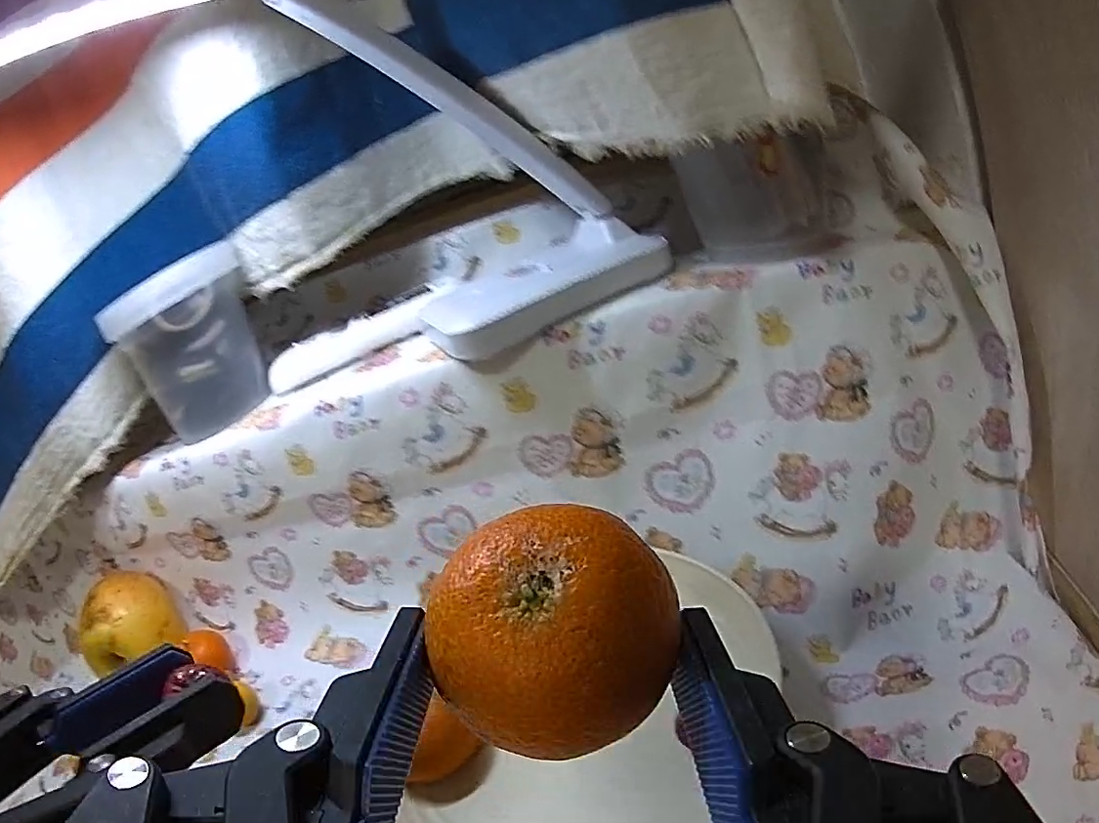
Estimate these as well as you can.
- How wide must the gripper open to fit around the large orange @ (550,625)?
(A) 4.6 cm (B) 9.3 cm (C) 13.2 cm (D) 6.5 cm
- A
